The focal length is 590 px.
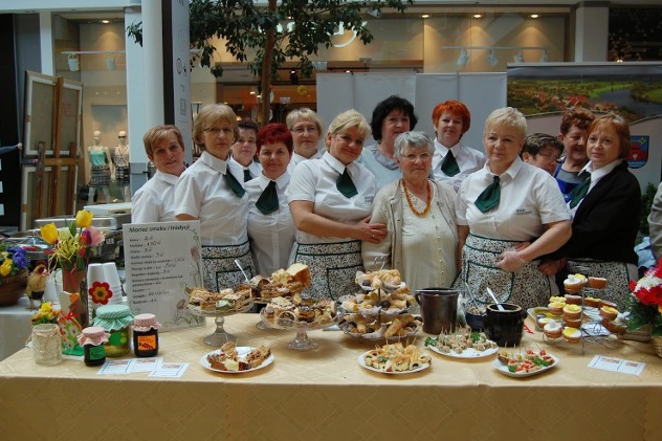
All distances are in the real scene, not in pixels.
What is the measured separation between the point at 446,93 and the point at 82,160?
6.61 meters

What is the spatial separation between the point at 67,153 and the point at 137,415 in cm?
676

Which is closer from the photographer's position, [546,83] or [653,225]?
[653,225]

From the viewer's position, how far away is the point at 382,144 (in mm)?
3332

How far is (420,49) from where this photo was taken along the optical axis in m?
10.1

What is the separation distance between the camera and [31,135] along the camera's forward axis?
699 cm

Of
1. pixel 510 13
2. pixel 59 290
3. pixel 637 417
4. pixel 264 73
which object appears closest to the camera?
pixel 637 417

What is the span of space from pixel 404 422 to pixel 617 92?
6.24 metres

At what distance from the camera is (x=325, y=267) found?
281 centimetres

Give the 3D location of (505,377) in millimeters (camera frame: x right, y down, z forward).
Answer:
(537, 484, 1808)

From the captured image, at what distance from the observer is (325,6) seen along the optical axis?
6182mm

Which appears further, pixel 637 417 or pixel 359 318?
pixel 359 318

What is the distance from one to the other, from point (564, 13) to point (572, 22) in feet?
0.71

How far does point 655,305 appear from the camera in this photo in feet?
6.29

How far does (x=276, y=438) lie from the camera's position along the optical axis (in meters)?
1.78

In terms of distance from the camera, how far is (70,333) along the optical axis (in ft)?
6.64

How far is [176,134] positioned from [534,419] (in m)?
2.12

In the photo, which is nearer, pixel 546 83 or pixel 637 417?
pixel 637 417

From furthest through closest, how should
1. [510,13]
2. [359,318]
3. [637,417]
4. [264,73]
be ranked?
[510,13] → [264,73] → [359,318] → [637,417]

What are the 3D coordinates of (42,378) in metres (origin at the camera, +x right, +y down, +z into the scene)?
(-0.90, 0.49, 1.83)

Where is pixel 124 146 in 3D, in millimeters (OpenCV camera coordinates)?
(-3538, -1272, 10048)

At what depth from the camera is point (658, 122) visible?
22.4 feet

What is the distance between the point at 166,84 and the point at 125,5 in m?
6.14
